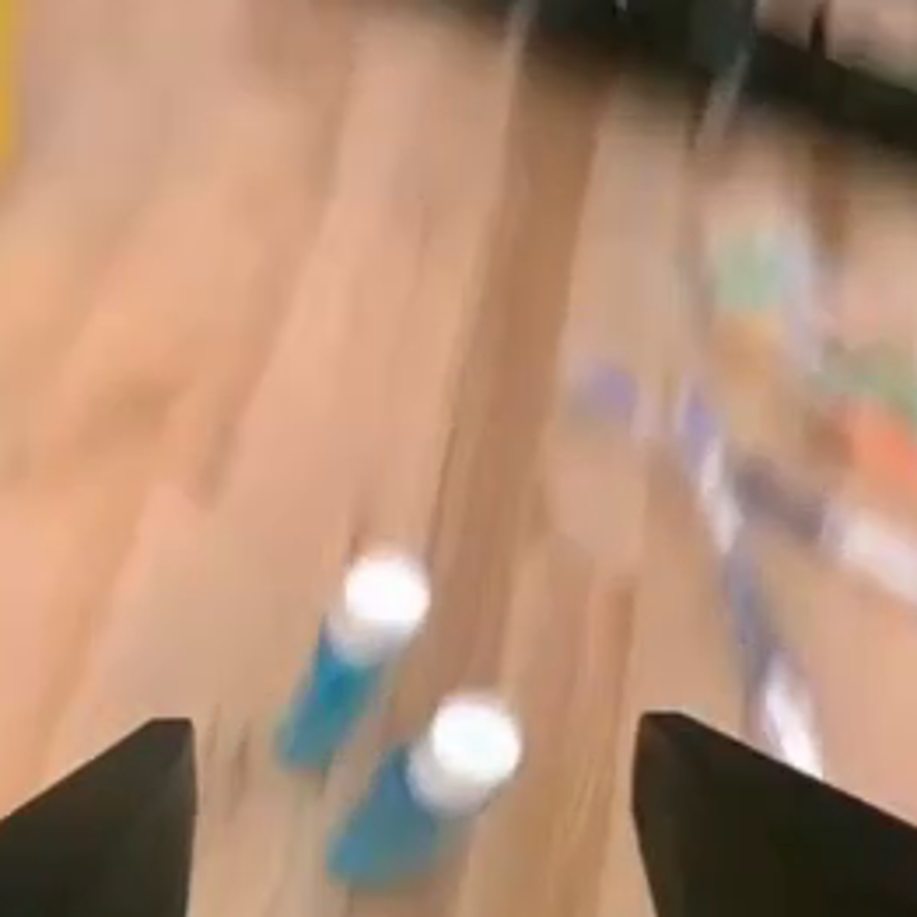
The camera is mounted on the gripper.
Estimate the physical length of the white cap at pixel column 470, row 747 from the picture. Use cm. 3.1 centimeters.
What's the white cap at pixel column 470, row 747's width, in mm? Best guess: 21 millimeters.
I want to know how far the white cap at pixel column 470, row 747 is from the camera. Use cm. 26.7 centimeters.
